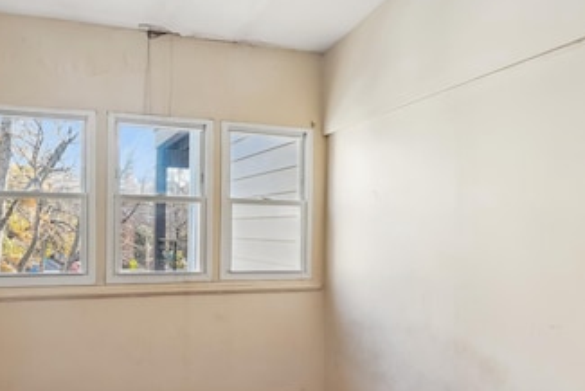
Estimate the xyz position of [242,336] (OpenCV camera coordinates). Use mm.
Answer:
(-337, 908, 3135)

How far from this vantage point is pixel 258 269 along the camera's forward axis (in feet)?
10.9

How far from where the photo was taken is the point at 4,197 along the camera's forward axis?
8.55 feet

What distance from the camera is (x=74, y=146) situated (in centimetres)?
283

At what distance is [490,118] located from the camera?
2.34 m

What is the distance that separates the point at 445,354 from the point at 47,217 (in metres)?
2.24

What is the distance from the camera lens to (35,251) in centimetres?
267

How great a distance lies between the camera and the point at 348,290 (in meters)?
3.21

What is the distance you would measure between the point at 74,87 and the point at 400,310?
2.23 m

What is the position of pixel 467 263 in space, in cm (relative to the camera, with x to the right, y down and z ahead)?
(76, 32, 241)

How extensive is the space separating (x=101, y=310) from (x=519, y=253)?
2137 millimetres

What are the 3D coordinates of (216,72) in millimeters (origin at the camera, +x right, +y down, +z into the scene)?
(-505, -774, 3221)

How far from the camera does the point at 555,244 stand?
2062 mm

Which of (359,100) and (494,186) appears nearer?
(494,186)

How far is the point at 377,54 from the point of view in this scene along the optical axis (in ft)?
9.95

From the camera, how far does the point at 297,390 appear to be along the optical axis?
329 centimetres

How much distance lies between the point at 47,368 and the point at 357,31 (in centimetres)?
271

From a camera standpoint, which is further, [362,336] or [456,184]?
[362,336]

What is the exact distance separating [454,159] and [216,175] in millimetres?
1388

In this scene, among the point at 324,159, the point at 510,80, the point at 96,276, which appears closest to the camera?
the point at 510,80

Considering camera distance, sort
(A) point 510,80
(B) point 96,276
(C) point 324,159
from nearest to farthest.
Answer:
(A) point 510,80, (B) point 96,276, (C) point 324,159

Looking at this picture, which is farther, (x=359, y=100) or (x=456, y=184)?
(x=359, y=100)

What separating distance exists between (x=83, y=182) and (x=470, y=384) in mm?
2271
